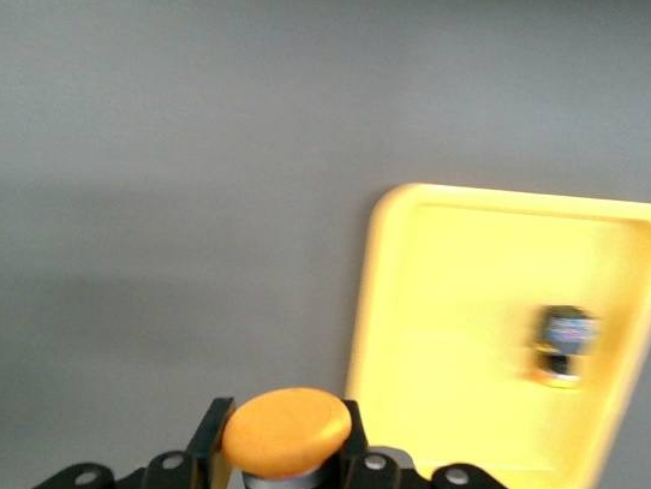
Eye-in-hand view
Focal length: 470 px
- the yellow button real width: 36mm
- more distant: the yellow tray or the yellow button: The yellow tray
